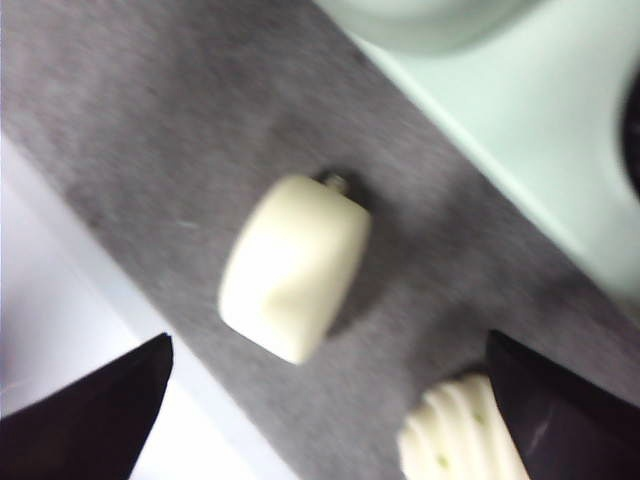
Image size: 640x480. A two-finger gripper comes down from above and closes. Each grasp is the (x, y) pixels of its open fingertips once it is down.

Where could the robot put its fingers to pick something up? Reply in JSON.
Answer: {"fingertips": [[246, 222], [383, 297]]}

